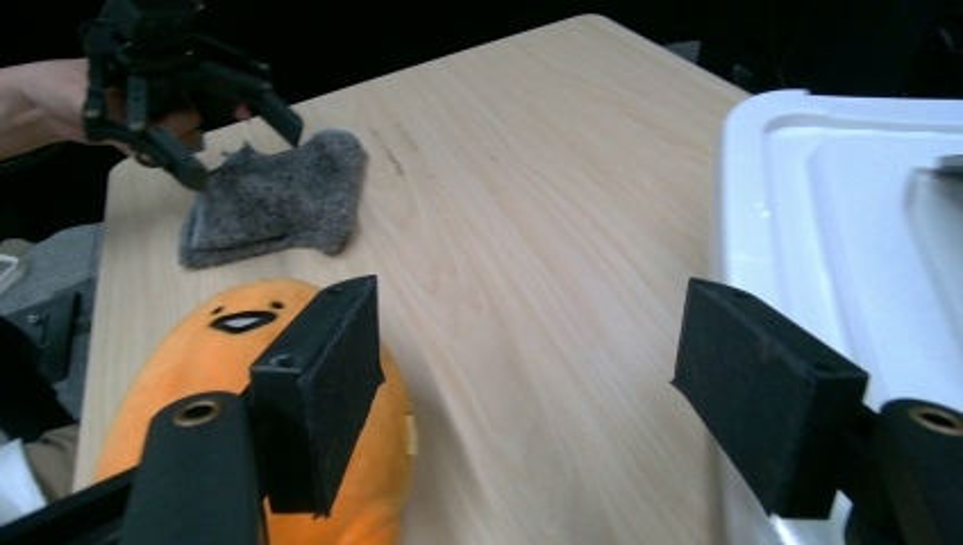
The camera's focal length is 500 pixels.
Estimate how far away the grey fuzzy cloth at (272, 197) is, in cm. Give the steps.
Actual size ≈ 13.2 cm
Opposite edges: (192, 206), (357, 188)
Size in the image = √((357 − 192)² + (206 − 188)²) = 166 px
Distance from the camera = focal length × actual size ÷ size in the image = 500 × 13.2 ÷ 166 = 39.8 cm
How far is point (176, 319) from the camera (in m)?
0.359
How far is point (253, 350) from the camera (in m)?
0.200
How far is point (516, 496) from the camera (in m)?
0.252
